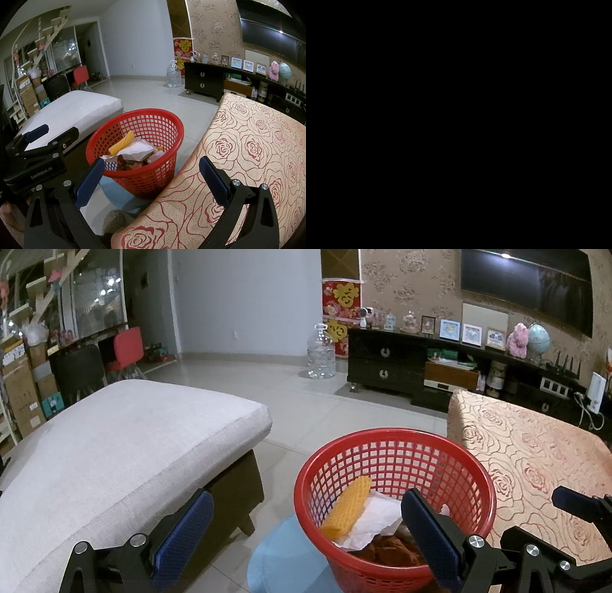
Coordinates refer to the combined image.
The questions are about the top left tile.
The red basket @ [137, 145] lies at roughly 0.292 m from the camera.
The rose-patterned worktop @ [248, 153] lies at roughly 0.212 m from the camera.
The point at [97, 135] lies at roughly 0.267 m from the camera.
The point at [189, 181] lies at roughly 0.197 m from the camera.
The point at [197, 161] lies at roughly 0.231 m from the camera.
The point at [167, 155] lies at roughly 0.167 m from the camera.
